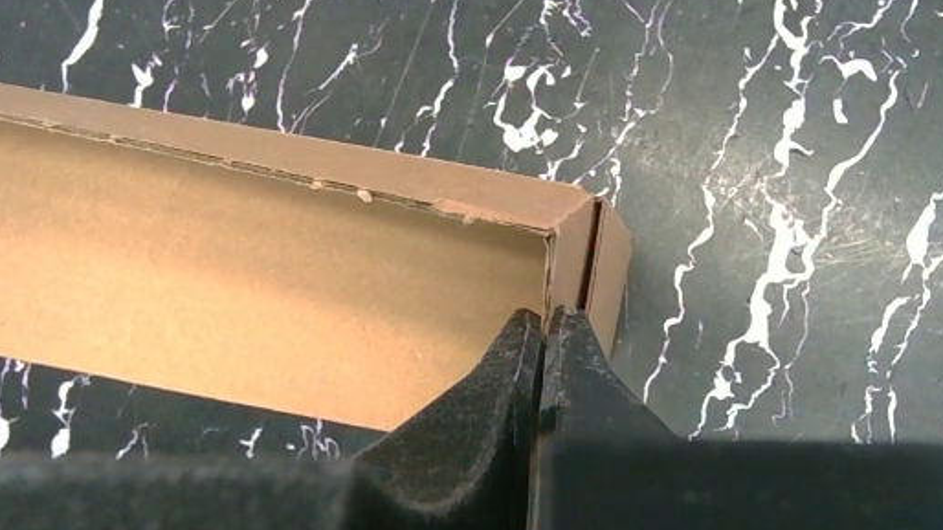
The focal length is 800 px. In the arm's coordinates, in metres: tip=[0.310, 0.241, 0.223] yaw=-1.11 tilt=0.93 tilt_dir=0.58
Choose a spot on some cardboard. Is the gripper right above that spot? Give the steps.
Cardboard: at (285, 272)
Spot straight below the gripper: (636, 293)
Error right in the picture ≈ -0.066 m
Error up in the picture ≈ 0.011 m
Picture right, in the arm's axes = (cos(yaw), sin(yaw)) = (cos(-1.11), sin(-1.11)) = (0.445, -0.896)
Picture up, in the arm's axes = (-sin(yaw), cos(yaw)) = (0.896, 0.445)
Move = error right × picture right + error up × picture up = -0.066 × (0.445, -0.896) + 0.011 × (0.896, 0.445) = (-0.020, 0.064) m
Goal = tip + move = (0.310, 0.241) + (-0.020, 0.064) = (0.290, 0.305) m
Distance to move = √((-0.020)² + 0.064²) = 0.067 m
Lined up (within 0.02 m)? 0.067 ≥ 0.02, so no
